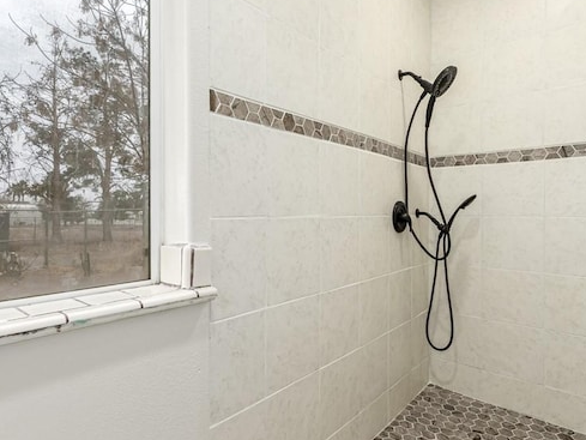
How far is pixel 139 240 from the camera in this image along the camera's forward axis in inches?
37.3

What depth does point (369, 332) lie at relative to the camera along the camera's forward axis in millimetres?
1605

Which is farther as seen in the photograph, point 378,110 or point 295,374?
point 378,110

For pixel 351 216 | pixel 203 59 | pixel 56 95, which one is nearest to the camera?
pixel 56 95

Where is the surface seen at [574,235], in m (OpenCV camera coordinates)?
(1.24, 0.07, 1.70)

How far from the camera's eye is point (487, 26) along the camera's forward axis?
1921mm

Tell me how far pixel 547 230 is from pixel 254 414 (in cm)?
153

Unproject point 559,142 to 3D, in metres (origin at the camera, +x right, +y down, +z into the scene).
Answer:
(1.19, -0.35, 1.73)

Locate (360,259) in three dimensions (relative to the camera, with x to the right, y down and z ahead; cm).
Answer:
(27, 16, 155)

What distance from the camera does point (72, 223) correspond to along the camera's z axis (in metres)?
0.83

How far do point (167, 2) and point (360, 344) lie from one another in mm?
1347

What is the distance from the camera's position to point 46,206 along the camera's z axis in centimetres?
79

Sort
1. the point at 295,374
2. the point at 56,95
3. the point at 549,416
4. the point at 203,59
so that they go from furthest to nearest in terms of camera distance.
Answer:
the point at 549,416 > the point at 295,374 > the point at 203,59 > the point at 56,95

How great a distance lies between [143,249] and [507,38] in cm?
194

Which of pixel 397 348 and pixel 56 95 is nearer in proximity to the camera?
pixel 56 95

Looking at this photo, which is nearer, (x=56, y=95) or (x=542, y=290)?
(x=56, y=95)

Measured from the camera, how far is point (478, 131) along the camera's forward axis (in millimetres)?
1944

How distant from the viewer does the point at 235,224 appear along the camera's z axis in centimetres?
105

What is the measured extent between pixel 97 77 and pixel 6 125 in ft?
0.73

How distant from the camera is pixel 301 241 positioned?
127cm

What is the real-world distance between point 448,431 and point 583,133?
1.43 metres

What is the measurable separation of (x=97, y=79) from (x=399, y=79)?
4.51ft

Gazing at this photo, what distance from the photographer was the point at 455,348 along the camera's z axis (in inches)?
80.6
